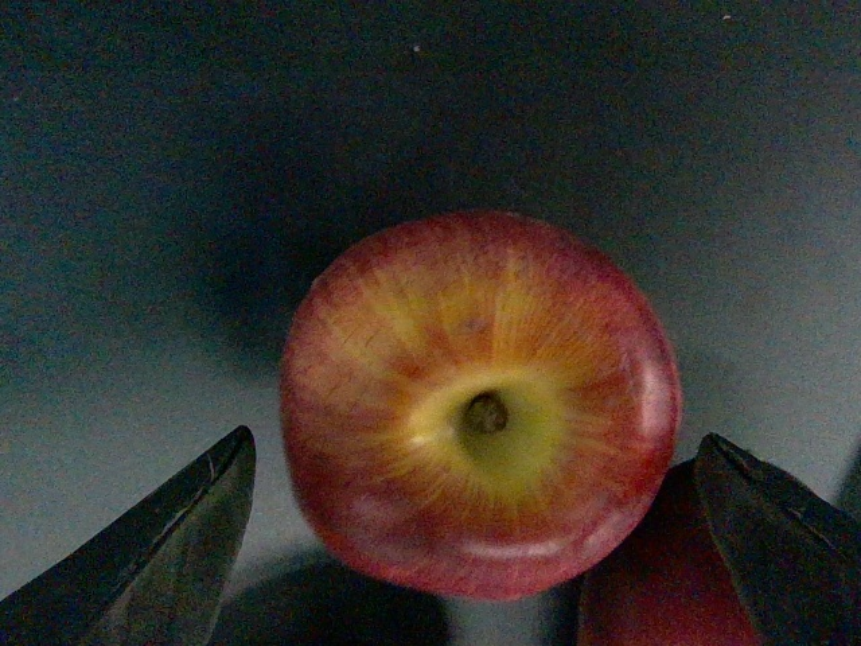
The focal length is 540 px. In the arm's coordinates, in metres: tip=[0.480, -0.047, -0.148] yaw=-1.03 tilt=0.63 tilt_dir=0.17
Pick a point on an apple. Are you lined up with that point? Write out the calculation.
Apple: at (478, 404)
Going straight down, the gripper lands at: (472, 449)
Gap right in the picture: about -0.002 m
Gap up in the picture: about 0.010 m
Picture right, in the arm's axes = (cos(yaw), sin(yaw)) = (cos(-1.03), sin(-1.03)) = (0.515, -0.857)
Picture up, in the arm's axes = (-sin(yaw), cos(yaw)) = (0.857, 0.515)
Move = gap right * picture right + gap up * picture up = -0.002 * (0.515, -0.857) + 0.010 * (0.857, 0.515) = (0.008, 0.007) m
Target = tip + move = (0.480, -0.047) + (0.008, 0.007) = (0.488, -0.040) m
Distance to move = sqrt(0.008^2 + 0.007^2) = 0.011 m
Lined up (within 0.02 m)? 0.011 < 0.02, so yes
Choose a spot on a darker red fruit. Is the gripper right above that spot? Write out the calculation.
Darker red fruit: at (646, 592)
Going straight down, the gripper lands at: (472, 449)
Gap right in the picture: about 0.048 m
Gap up in the picture: about -0.036 m
Picture right, in the arm's axes = (cos(yaw), sin(yaw)) = (cos(-1.03), sin(-1.03)) = (0.515, -0.857)
Picture up, in the arm's axes = (-sin(yaw), cos(yaw)) = (0.857, 0.515)
Move = gap right * picture right + gap up * picture up = 0.048 * (0.515, -0.857) + (-0.036) * (0.857, 0.515) = (-0.006, -0.060) m
Target = tip + move = (0.480, -0.047) + (-0.006, -0.060) = (0.474, -0.107) m
Distance to move = sqrt((-0.006)^2 + (-0.060)^2) = 0.060 m
Lined up (within 0.02 m)? 0.060 >= 0.02, so no
